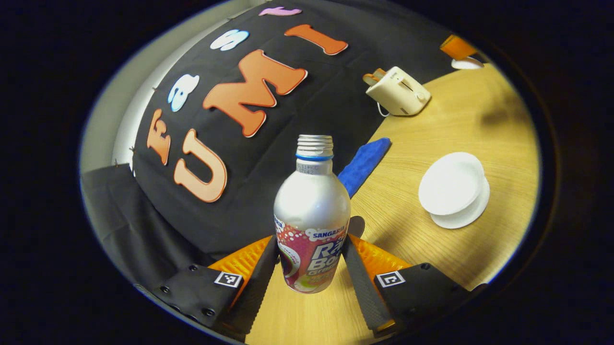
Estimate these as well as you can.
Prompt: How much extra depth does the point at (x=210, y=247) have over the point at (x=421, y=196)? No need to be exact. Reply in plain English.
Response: With the point at (x=421, y=196) set to zero depth, the point at (x=210, y=247) sits at 47 centimetres.

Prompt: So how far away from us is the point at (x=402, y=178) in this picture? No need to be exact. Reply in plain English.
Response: The range from the camera to the point at (x=402, y=178) is 26 centimetres.

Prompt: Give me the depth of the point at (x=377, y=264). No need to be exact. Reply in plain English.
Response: The range from the camera to the point at (x=377, y=264) is 8 centimetres.

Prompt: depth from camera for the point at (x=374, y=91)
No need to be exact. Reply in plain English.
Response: From where the picture was taken, the point at (x=374, y=91) is about 40 centimetres away.

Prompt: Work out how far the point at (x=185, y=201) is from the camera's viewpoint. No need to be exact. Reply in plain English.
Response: The estimated depth of the point at (x=185, y=201) from the camera is 57 centimetres.

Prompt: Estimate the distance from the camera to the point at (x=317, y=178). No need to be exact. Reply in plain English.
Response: The point at (x=317, y=178) has a depth from the camera of 10 centimetres.

